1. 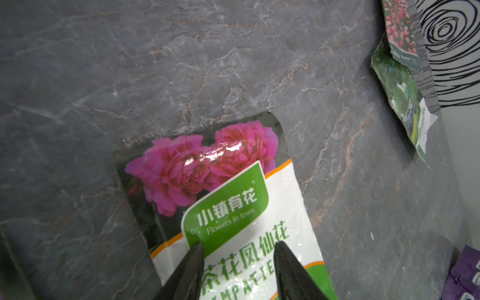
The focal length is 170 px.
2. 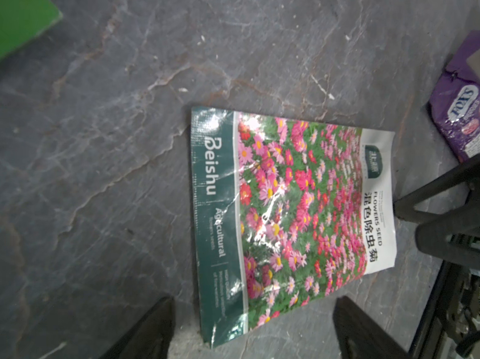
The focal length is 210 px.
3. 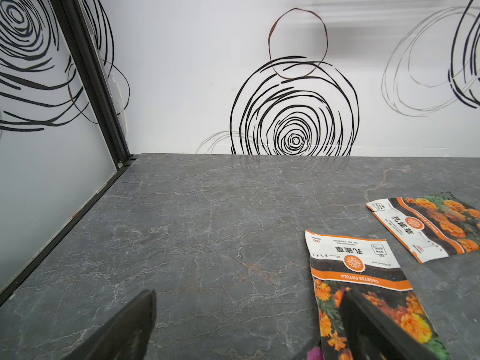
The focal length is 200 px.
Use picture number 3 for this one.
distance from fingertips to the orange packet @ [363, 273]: 20.5 centimeters
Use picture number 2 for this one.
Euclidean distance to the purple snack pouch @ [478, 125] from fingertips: 30.4 centimeters
